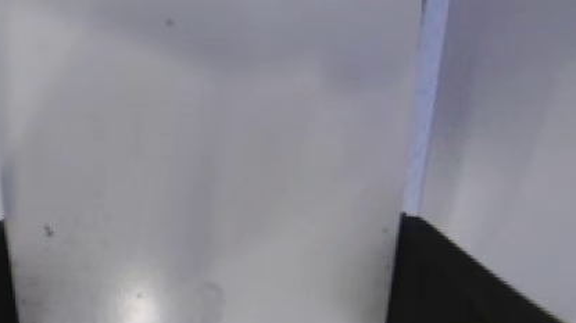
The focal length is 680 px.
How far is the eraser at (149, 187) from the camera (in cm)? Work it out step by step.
Real size ≈ 6.0 cm
Opposite edges: (3, 187), (403, 187)
Apparent size = 403 - 3 = 400 px
Distance from the camera = focal length · real size / apparent size = 680 · 6.0 / 400 = 10.2 cm
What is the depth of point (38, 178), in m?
0.100
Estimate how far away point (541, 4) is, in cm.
13.7
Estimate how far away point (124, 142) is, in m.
0.099
